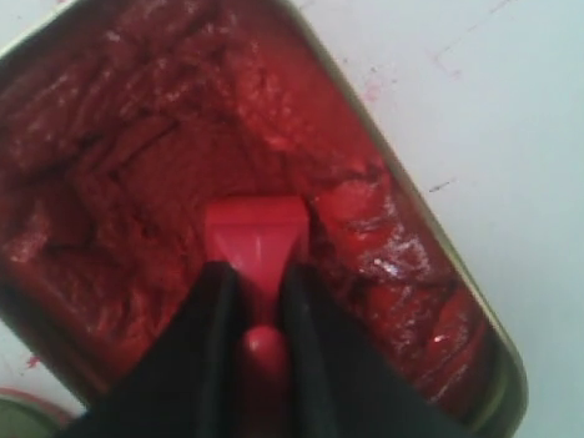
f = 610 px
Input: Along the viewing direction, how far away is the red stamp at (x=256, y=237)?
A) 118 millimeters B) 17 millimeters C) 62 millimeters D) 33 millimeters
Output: A
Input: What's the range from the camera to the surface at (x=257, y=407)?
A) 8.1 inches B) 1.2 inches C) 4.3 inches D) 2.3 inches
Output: C
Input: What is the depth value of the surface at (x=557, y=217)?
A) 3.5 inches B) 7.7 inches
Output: B
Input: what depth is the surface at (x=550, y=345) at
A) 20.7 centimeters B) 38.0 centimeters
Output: A
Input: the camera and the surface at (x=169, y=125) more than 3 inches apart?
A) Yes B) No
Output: A
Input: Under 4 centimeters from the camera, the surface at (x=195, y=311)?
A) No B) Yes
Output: A
